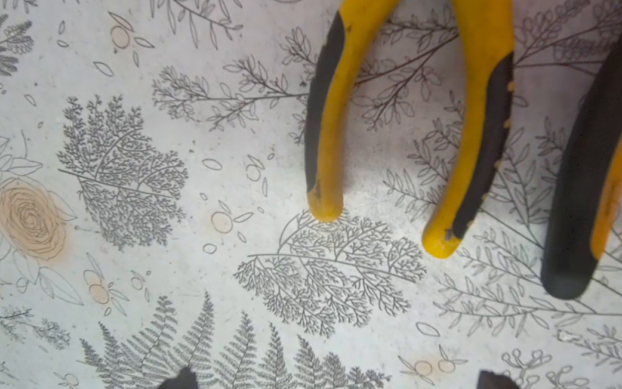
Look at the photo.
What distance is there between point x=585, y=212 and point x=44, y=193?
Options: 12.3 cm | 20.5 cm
20.5 cm
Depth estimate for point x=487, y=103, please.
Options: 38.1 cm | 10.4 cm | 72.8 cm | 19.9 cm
10.4 cm
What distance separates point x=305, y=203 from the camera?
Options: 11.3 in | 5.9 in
5.9 in
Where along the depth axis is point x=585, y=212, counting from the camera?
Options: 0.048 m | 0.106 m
0.106 m
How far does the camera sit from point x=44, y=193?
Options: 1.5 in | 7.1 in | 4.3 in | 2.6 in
7.1 in
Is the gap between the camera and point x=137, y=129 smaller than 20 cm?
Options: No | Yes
Yes
